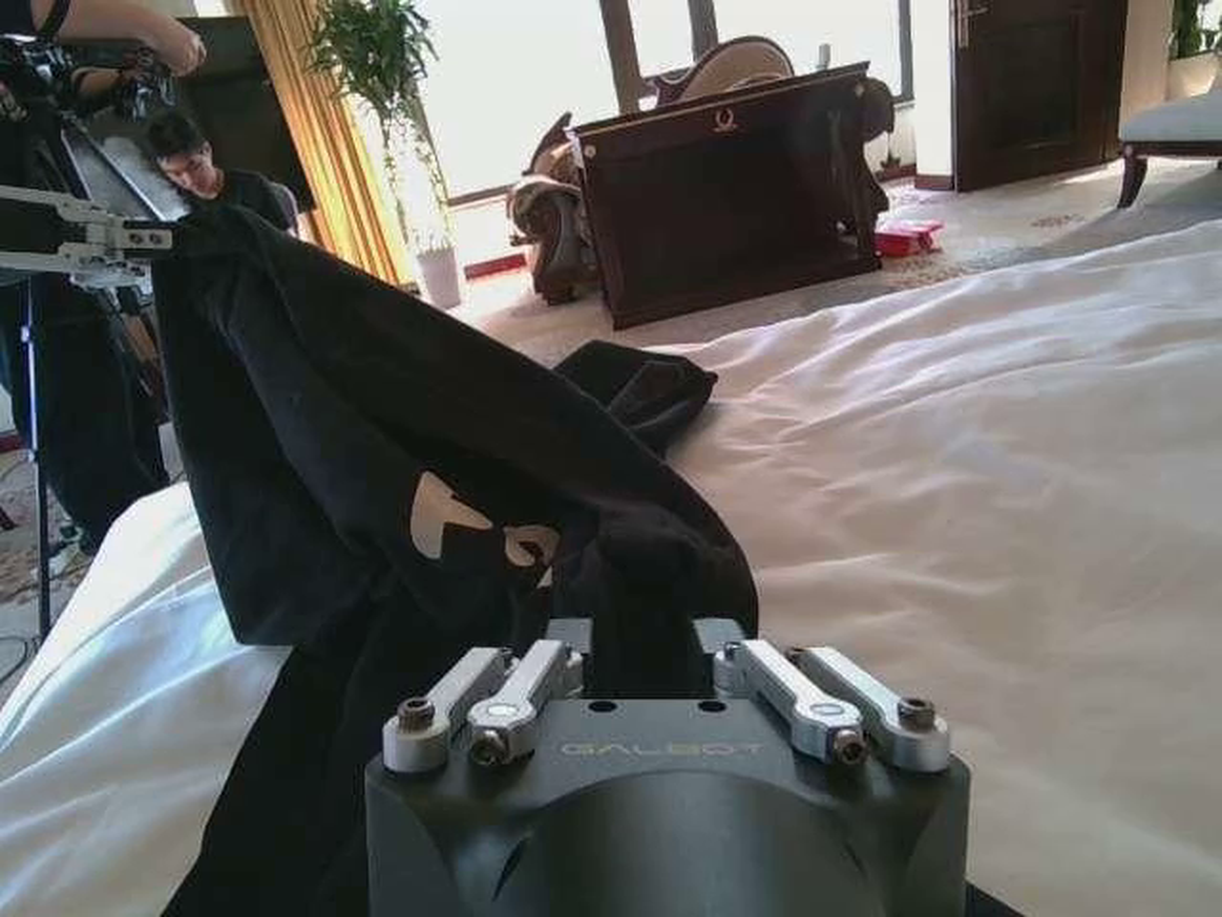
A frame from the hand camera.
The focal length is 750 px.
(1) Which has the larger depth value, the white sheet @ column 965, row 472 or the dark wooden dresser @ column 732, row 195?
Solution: dark wooden dresser
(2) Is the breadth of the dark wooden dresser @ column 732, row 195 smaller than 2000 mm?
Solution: yes
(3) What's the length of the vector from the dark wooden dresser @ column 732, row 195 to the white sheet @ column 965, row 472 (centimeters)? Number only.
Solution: 297.3
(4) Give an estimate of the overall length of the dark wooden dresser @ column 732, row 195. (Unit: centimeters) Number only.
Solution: 114.0
